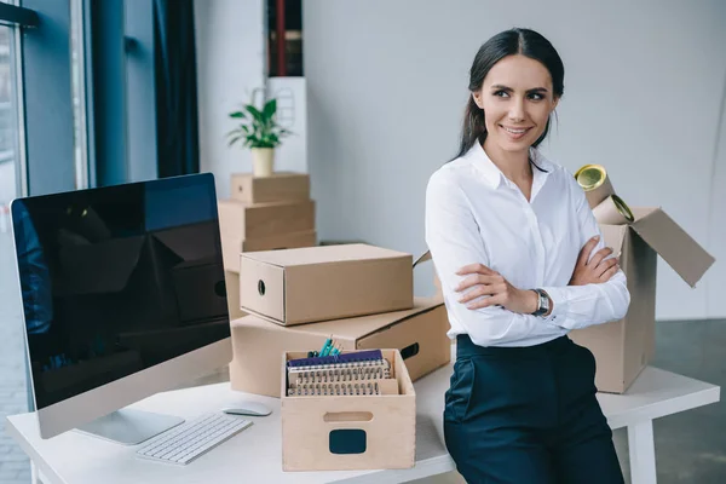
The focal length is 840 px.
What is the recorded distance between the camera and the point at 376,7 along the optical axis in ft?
17.1

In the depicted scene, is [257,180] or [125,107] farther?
[257,180]

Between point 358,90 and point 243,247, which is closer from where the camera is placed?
point 243,247

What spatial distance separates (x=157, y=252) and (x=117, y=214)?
0.41ft

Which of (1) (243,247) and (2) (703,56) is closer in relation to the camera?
(1) (243,247)

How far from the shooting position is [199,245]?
1.81 meters

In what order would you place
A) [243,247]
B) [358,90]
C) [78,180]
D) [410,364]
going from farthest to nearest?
[358,90]
[243,247]
[78,180]
[410,364]

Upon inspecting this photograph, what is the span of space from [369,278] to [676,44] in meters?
4.08

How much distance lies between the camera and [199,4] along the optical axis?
5137mm

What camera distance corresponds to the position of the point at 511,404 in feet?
5.47

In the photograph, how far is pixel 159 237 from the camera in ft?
5.64

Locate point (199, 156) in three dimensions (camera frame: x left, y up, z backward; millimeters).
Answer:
(1003, 522, -5141)

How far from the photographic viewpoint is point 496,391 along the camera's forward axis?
5.53 ft

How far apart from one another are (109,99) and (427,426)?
2421mm

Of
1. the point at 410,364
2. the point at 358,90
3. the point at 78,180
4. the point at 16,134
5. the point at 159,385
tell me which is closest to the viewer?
the point at 159,385

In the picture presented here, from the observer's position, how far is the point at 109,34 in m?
3.60

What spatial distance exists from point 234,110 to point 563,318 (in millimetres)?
3743

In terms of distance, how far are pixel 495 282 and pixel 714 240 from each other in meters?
4.28

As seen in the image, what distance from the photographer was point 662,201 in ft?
18.0

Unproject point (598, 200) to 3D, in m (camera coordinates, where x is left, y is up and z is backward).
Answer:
(-0.61, 0.11, -2.18)

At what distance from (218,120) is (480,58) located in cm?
353

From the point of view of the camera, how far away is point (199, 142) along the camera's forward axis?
519 centimetres

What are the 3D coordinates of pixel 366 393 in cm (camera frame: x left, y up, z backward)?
(-1, -29, -160)
